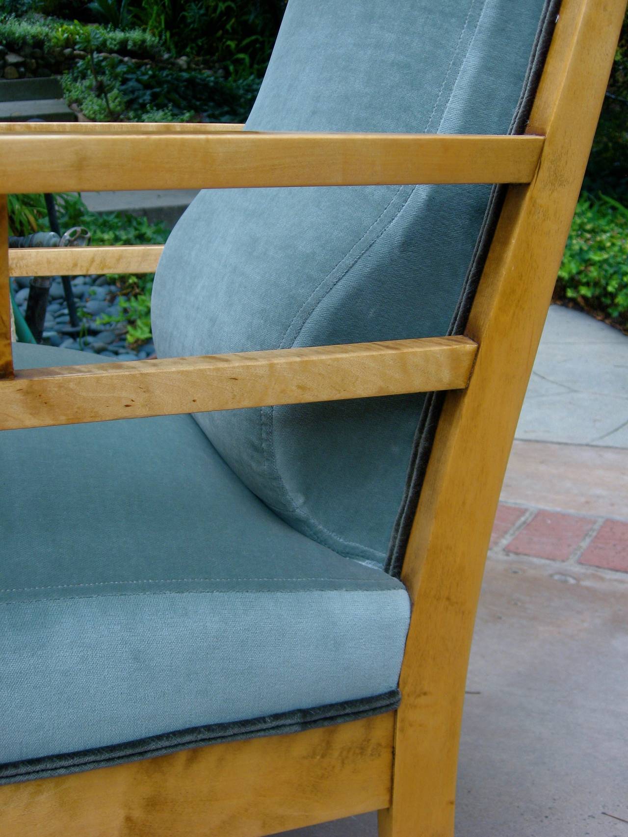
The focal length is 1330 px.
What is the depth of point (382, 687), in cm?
168.8
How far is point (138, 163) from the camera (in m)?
1.551
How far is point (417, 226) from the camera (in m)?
1.682
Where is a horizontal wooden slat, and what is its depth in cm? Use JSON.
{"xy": [82, 259], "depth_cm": 207.9}
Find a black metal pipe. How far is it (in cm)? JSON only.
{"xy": [65, 278], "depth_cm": 361.9}
